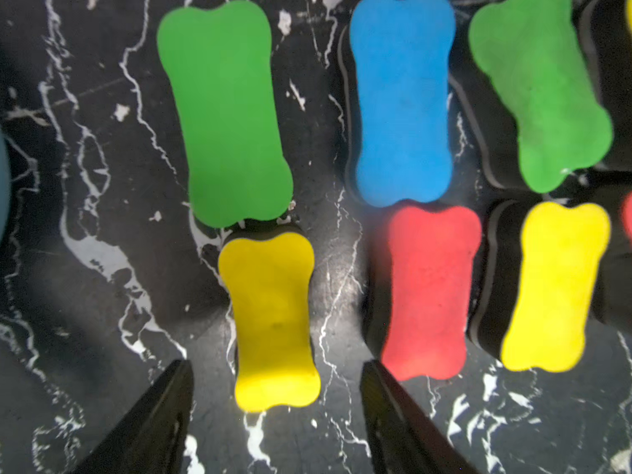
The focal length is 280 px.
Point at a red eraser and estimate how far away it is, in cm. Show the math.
Pixel: (434, 241)
Edges: (427, 375), (435, 212)
Apparent size = √((435 - 427)² + (375 - 212)²) = 163 px
Real size ≈ 6.7 cm
Depth = focal length · real size / apparent size = 280 · 6.7 / 163 = 11.5 cm
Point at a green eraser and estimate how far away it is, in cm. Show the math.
Pixel: (213, 43)
Edges: (180, 120), (275, 107)
Apparent size = √((275 - 180)² + (120 - 107)²) = 96 px
Real size ≈ 3.4 cm
Depth = focal length · real size / apparent size = 280 · 3.4 / 96 = 9.9 cm
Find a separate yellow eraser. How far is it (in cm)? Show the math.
Pixel: (266, 268)
Edges: (263, 238), (284, 404)
Apparent size = √((284 - 263)² + (404 - 238)²) = 167 px
Real size ≈ 6.7 cm
Depth = focal length · real size / apparent size = 280 · 6.7 / 167 = 11.2 cm
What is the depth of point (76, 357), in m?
0.131
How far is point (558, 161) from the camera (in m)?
0.110
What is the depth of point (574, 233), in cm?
11.6
